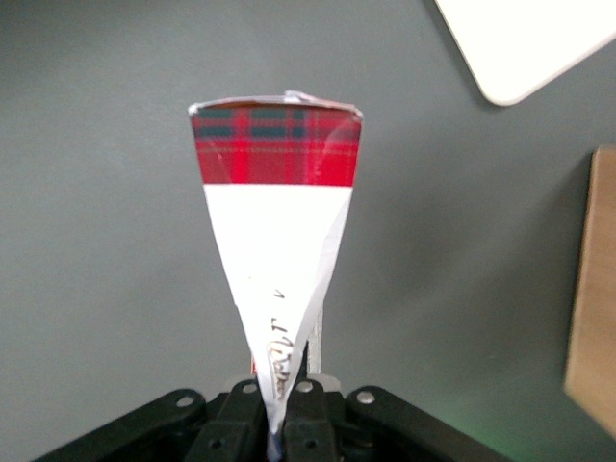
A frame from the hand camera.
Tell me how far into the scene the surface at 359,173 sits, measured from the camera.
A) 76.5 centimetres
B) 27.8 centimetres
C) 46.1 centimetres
C)
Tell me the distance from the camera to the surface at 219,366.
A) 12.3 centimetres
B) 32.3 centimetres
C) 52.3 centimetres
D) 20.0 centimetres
C)
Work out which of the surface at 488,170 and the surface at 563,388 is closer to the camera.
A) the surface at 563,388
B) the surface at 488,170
B)
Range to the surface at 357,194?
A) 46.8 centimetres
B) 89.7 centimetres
A)
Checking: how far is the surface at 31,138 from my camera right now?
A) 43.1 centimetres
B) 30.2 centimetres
A)
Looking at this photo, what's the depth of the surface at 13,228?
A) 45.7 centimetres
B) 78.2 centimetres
A)
